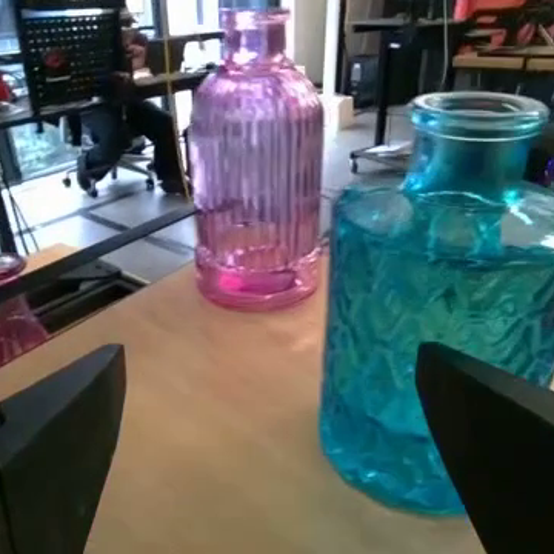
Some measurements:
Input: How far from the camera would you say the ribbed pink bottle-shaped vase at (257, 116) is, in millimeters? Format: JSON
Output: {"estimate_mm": 208}
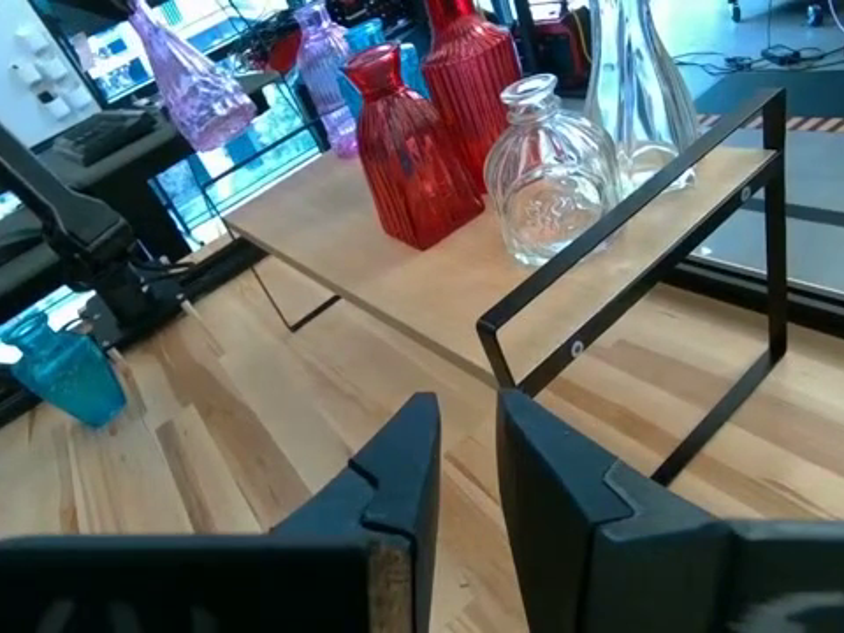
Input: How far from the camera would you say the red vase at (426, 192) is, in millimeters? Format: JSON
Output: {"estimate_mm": 338}
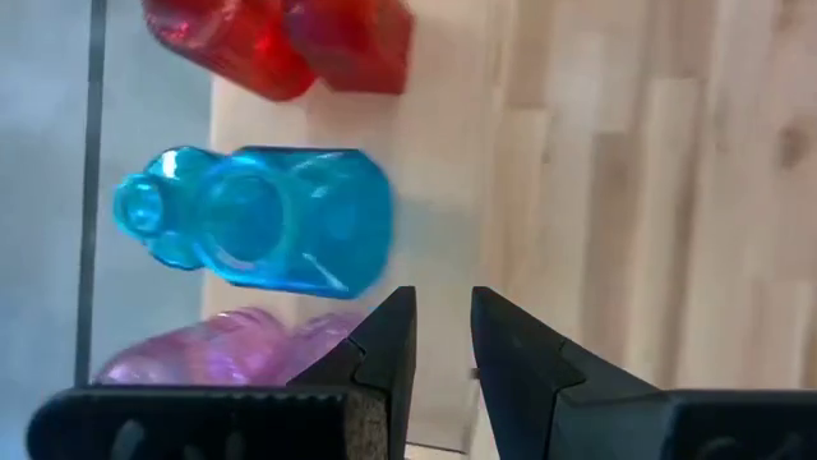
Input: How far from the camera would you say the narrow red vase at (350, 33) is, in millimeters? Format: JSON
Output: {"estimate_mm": 203}
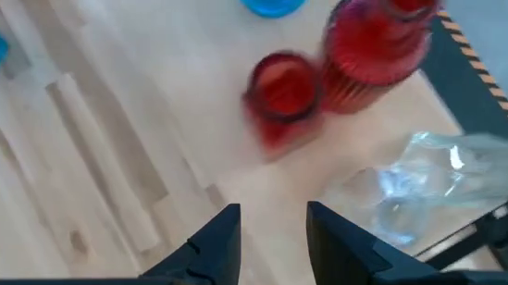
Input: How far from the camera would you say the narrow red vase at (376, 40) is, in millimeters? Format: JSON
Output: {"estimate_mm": 148}
